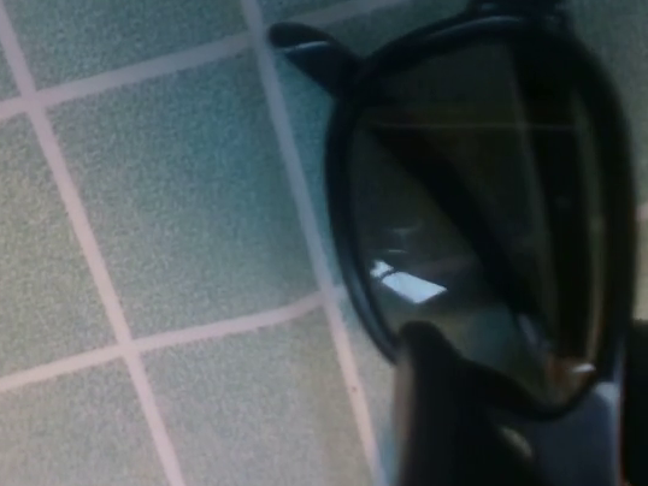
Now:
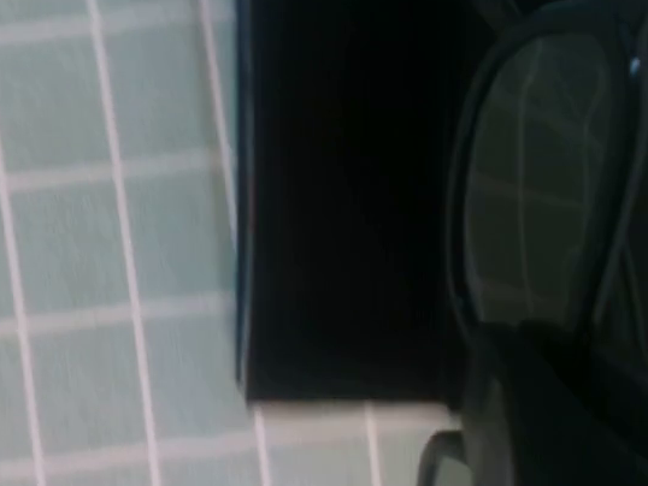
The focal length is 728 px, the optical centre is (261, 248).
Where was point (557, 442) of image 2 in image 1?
on the gripper
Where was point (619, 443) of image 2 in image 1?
on the gripper
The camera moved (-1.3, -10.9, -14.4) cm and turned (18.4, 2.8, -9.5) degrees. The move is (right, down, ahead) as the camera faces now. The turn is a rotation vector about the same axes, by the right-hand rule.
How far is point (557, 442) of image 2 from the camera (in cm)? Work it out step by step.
In image 1: it moves with the camera, so can't triangulate
Depth by eye ≈ 8.1 cm
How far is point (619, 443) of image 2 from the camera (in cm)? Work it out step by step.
In image 1: it moves with the camera, so can't triangulate
Depth by eye ≈ 8.2 cm
